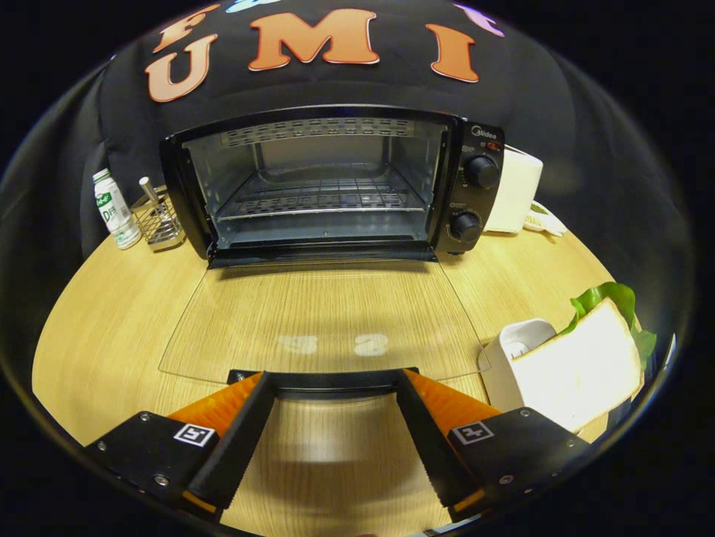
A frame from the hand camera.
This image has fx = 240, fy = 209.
What distance is the dark handle near (326, 379) from the camera at?
=> 160 millimeters.
Can you measure the dark handle near (326, 379) to the white cup near (509, 358)?
=> 140 millimeters.
Is the white cup near (509, 358) located more distant from the camera compared to the spot at (313, 347)? Return a boolean.
=> False
If I'm looking through this camera, how far away is the spot at (198, 202)?
=> 219 millimeters.
Tell me the distance from the viewpoint to the spot at (369, 431).
=> 150 millimeters.
When you look at this picture and think about how far things are from the camera, which would you say is nearer, the spot at (477, 274) or the spot at (307, 324)?
=> The spot at (307, 324).
What's the distance to the spot at (183, 359) from the camera position?
=> 185 millimeters.
